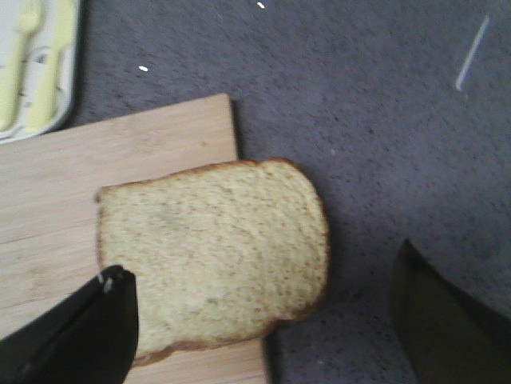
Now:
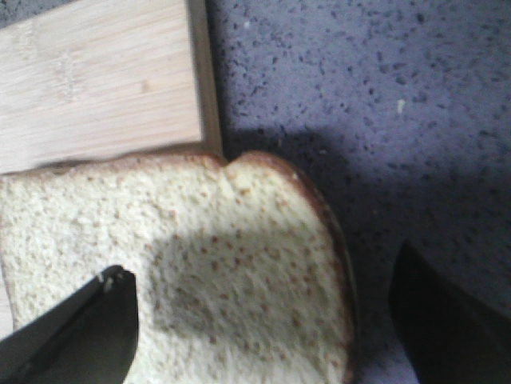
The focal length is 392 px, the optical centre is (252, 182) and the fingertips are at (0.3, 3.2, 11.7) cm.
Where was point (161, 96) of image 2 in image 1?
[213, 147]
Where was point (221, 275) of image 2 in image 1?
[259, 213]
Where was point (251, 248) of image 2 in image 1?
[275, 198]
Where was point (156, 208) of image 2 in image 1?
[221, 187]
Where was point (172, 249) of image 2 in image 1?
[229, 206]
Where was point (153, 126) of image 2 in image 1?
[209, 160]
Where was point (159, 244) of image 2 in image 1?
[221, 205]
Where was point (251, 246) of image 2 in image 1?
[275, 197]
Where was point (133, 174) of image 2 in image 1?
[208, 172]
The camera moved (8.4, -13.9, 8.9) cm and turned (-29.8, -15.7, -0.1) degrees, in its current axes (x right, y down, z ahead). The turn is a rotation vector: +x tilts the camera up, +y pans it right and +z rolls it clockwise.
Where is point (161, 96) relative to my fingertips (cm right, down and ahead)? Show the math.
In image 1: (213, 147)
Lens distortion: small
With the camera's turn undone = (213, 147) rotated by (29.8, 15.7, 0.1) degrees = (328, -95)
Disparity in y = -95 - 96 = -191 px
Pixels from centre = -95 - 182 = -277 px
Depth = (focal length * move down - pixels from centre * move ahead) / disparity = (392 * (-13.9) - (-277) * 8.9) / (-191) = (-5448.8 - (-2465.3)) / (-191) = -2983.5 / (-191) = 15.6 cm
Right of the camera = (x - centre x) * depth / focal length = (161 - 252) * 15.6 / 392 = -3.6 cm
Down from the camera = (y - centre y) * depth / focal length = (96 - 182) * 15.6 / 392 = -3.4 cm
From the fingertips = (right, down, depth) - fingertips = (-3.6, -3.4, 15.6) - (0.3, 3.2, 11.7) = (-3.9, -6.6, 3.9) cm
If I closed now, would that point be between the fingertips? no
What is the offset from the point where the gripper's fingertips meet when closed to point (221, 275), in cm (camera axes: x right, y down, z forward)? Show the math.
In image 1: (259, 213)
Lens distortion: small
With the camera's turn undone = (259, 213) rotated by (29.8, 15.7, 0.1) degrees = (379, -8)
Disparity in y = -8 - 275 = -283 px
Pixels from centre = -8 - 182 = -190 px
Depth = (focal length * move down - pixels from centre * move ahead) / disparity = (392 * (-13.9) - (-190) * 8.9) / (-283) = (-5448.8 - (-1691)) / (-283) = -3757.8 / (-283) = 13.3 cm
Right of the camera = (x - centre x) * depth / focal length = (221 - 252) * 13.3 / 392 = -1.1 cm
Down from the camera = (y - centre y) * depth / focal length = (275 - 182) * 13.3 / 392 = 3.2 cm
From the fingertips = (right, down, depth) - fingertips = (-1.1, 3.2, 13.3) - (0.3, 3.2, 11.7) = (-1.4, 0.0, 1.6) cm
If I closed now, would that point be between the fingertips? no
